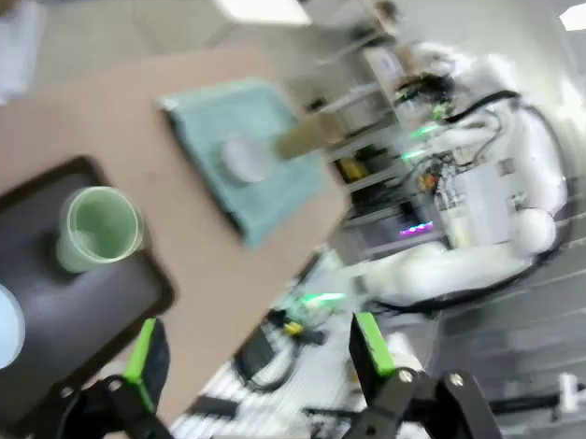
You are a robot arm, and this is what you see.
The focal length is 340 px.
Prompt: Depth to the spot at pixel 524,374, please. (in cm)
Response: 242.2 cm

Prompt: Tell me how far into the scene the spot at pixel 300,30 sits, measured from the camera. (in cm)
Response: 338.6 cm

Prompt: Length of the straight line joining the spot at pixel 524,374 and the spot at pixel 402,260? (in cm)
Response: 276.1 cm

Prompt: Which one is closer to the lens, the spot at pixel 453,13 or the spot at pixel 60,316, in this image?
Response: the spot at pixel 60,316

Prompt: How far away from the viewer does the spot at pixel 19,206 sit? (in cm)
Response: 38.4 cm

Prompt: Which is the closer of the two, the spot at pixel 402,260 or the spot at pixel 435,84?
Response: the spot at pixel 435,84

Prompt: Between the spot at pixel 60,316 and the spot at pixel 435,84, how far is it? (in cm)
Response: 90.3 cm

